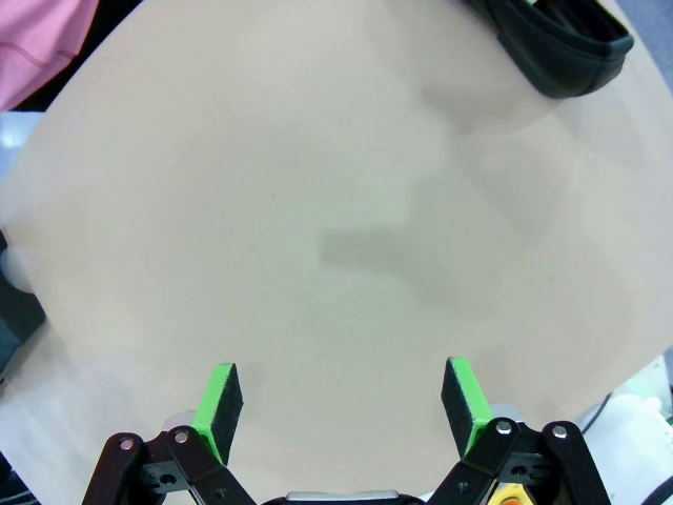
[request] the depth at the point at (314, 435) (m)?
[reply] Approx. 0.355 meters
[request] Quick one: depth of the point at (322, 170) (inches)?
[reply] Approx. 11.9 inches
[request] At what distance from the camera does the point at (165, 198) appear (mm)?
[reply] Approx. 328 millimeters
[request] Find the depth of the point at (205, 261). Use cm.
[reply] Approx. 33.4 centimeters
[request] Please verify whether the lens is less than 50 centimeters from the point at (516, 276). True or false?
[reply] True
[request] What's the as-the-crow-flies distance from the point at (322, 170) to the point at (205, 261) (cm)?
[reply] Approx. 13.4 centimeters
